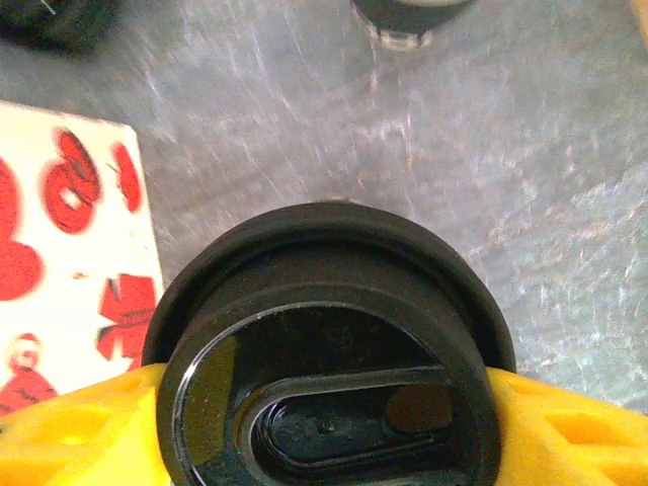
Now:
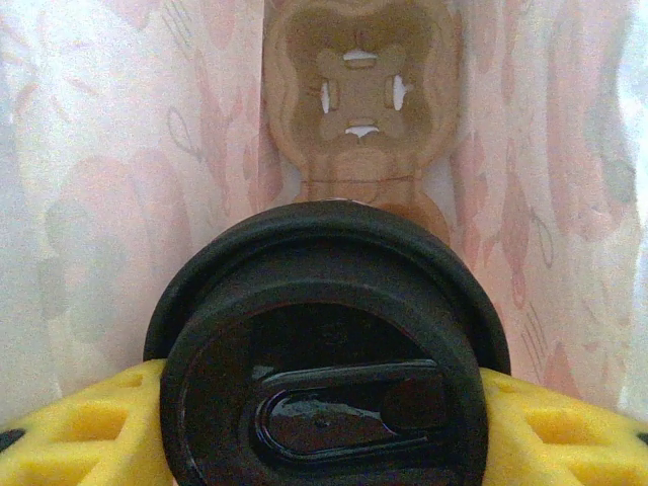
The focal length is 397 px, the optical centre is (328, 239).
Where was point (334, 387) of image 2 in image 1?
moved
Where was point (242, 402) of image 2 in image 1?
moved
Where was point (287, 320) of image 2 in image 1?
moved
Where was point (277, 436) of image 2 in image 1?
moved
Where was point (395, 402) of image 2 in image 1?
moved
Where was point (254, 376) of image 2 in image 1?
moved
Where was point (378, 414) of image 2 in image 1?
moved
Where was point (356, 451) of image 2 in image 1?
moved
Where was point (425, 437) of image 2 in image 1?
moved
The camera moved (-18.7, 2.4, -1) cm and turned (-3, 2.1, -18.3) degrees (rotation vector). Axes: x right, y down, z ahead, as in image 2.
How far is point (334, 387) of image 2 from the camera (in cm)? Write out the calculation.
Match in image 1: it moved, so can't triangulate
Depth by eye ≈ 7.9 cm
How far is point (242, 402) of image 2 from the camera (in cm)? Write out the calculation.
Match in image 1: it moved, so can't triangulate
Depth by eye ≈ 7.9 cm
